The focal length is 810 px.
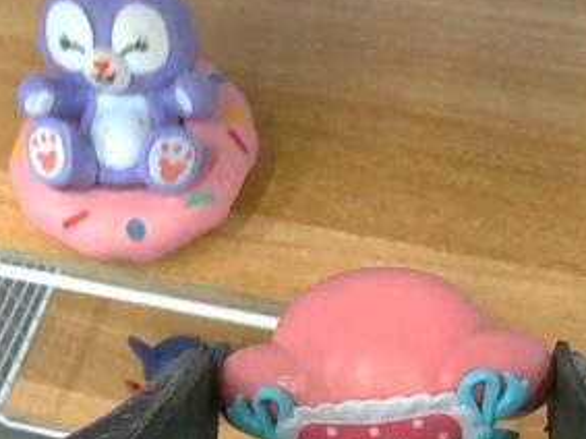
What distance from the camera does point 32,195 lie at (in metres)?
0.209

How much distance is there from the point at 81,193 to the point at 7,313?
30.0 centimetres

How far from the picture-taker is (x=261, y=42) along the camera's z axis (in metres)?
0.249

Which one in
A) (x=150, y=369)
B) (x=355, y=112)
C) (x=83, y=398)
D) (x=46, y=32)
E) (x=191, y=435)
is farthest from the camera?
(x=83, y=398)

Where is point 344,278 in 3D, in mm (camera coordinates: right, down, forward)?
(9, 11, 145)

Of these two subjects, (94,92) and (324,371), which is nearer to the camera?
(324,371)

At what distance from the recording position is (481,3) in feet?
0.810

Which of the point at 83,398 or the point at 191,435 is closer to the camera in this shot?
the point at 191,435

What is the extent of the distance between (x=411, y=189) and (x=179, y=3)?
0.075m

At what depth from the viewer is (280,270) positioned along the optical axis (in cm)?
21.2

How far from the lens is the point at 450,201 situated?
8.50 inches

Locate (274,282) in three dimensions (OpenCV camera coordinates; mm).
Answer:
(-4, 16, 211)

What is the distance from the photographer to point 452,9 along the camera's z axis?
0.810 ft

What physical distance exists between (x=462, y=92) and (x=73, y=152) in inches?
4.21

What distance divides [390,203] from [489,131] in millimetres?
36

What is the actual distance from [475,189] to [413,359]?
9.7cm

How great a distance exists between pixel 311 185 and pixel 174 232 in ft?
0.135

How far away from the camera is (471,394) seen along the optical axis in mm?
125

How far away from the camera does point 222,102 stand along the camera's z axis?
215 millimetres

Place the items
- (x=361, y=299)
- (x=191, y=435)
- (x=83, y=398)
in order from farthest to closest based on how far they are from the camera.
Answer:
(x=83, y=398) > (x=361, y=299) > (x=191, y=435)

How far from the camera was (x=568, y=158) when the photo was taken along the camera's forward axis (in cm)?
21.8

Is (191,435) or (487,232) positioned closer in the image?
(191,435)

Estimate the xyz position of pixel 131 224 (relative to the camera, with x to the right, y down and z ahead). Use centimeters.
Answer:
(-3.8, 0.1, 20.2)
